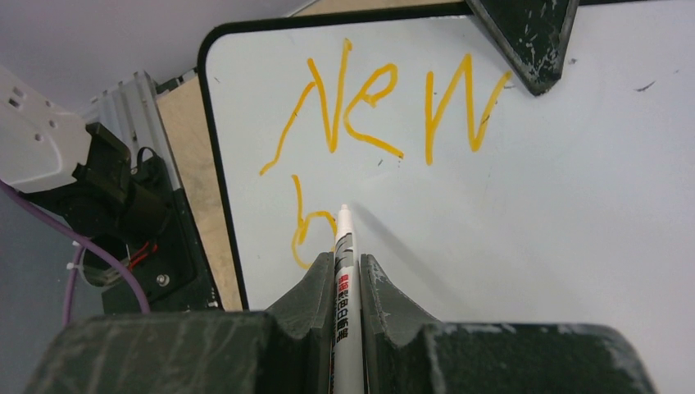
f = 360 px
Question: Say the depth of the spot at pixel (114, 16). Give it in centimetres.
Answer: Looks like 49.7 cm.

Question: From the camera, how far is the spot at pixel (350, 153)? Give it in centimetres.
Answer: Roughly 18.6 cm from the viewpoint.

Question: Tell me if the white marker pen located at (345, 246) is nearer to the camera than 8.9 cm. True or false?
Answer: false

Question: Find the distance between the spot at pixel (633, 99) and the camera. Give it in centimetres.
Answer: The depth is 14.4 cm.

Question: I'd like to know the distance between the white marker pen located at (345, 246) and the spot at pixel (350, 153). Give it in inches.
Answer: Estimated: 2.4 in.

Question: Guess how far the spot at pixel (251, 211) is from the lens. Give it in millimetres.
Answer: Looks like 220 mm.

